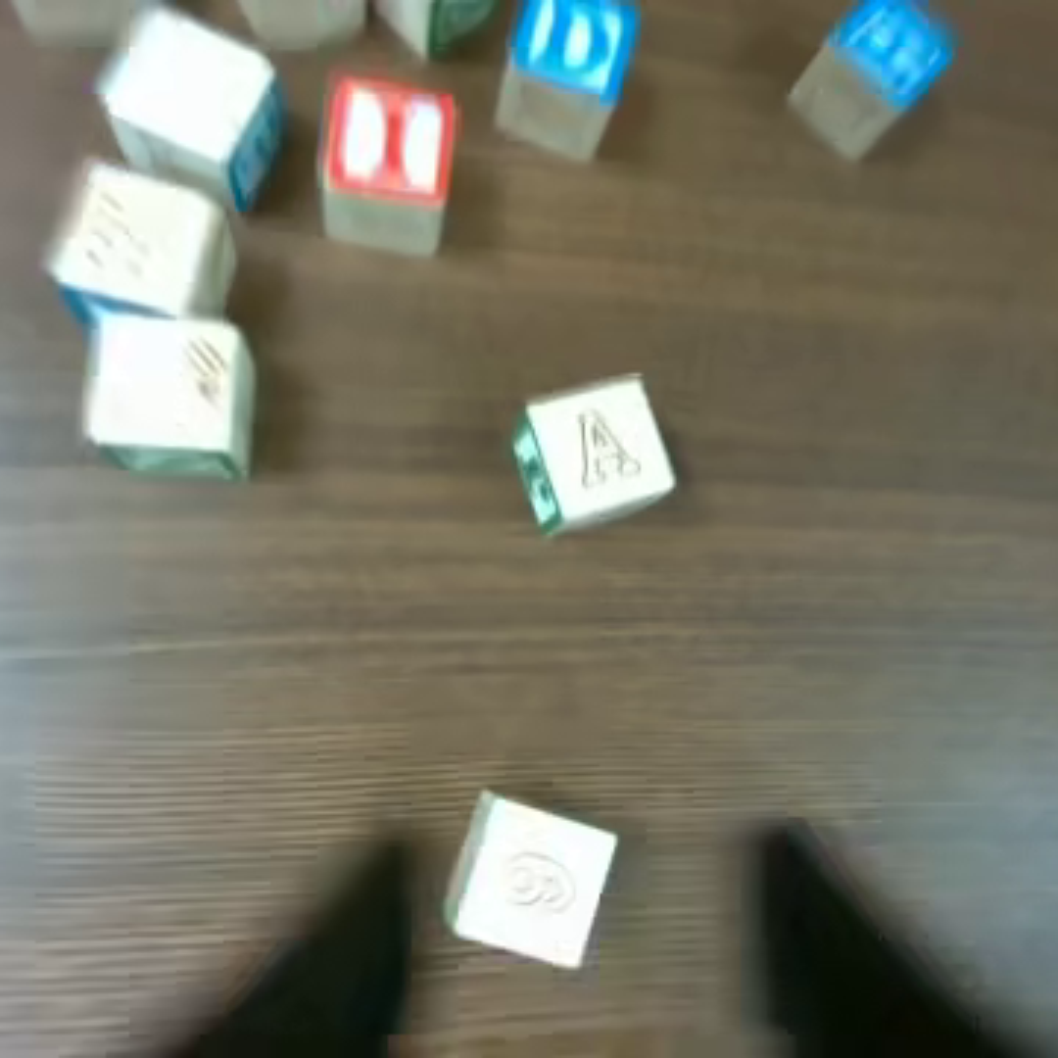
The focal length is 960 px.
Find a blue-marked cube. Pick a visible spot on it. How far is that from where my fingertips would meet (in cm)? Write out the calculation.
Where the fingertips would meet: at (592, 868), depth ≈ 9.5 cm
Blue-marked cube: at (589, 48), depth ≈ 25.4 cm
Forward = object depth - fingertip depth = 25.4 - 9.5 = 15.9 cm
Right of the fingertips ≈ -0.3 cm
Down from the fingertips ≈ -16.3 cm
Straight-line distance = sqrt(forward^2 + right^2 + down^2) = sqrt(15.9^2 + (-0.3)^2 + (-16.3)^2) = 22.8 cm
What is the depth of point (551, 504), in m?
0.241
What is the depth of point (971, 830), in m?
0.269
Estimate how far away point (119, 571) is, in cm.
23.3
